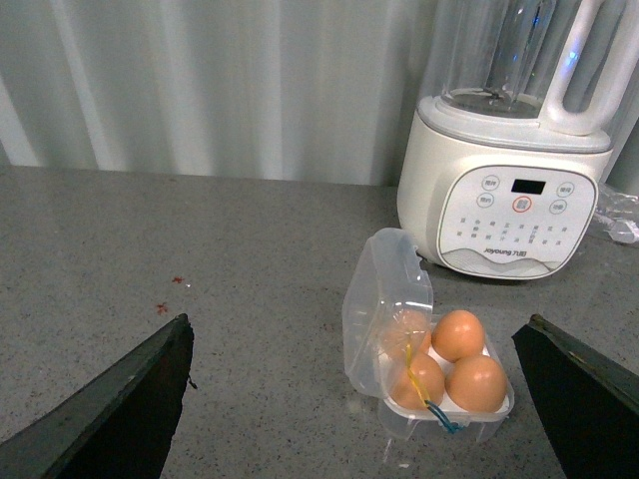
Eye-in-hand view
How far away does pixel (51, 90) sit from the point where this was shot?

Depth: 0.63 m.

How far is pixel (580, 313) from where the picture was taken?

The depth is 0.44 m.

Which of pixel (76, 387) or pixel (122, 47) is the shorter distance from the camera?

Pixel (76, 387), it seems.

What distance separates pixel (292, 220) from the camera?

Approximately 0.59 m.

How far is pixel (561, 302) from me, looking through this camera?

The depth is 0.46 m.

what is distance of pixel (584, 46) to the camera

Close to 0.38 m.

